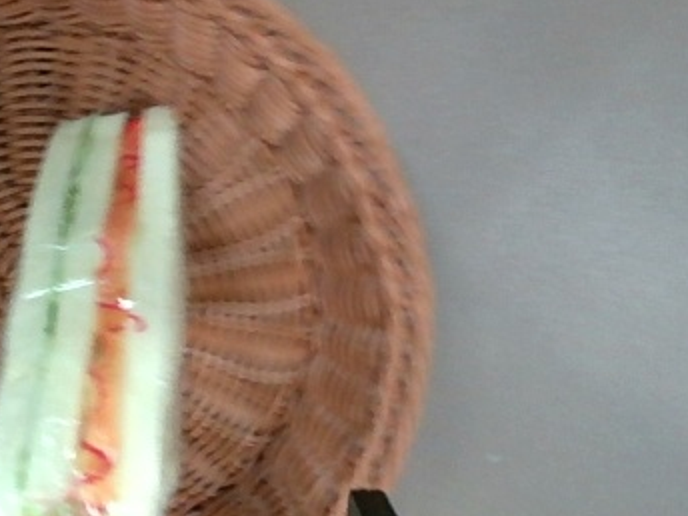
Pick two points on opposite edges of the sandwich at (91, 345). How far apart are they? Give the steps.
True span ≈ 6.0 cm
Edge pixels: (2, 342), (180, 348)
Span in pixels = √((180 - 2)² + (348 - 342)²) = 178 px
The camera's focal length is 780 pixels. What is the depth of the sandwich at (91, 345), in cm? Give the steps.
Depth = focal length · true span / span in pixels = 780 · 6.0 / 178 = 26.3 cm
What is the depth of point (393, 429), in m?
0.284
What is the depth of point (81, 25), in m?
0.301
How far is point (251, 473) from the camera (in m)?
0.323
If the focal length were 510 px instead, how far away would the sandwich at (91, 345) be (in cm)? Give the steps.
Depth = focal length · true span / span in pixels = 510 · 6.0 / 178 = 17.2 cm
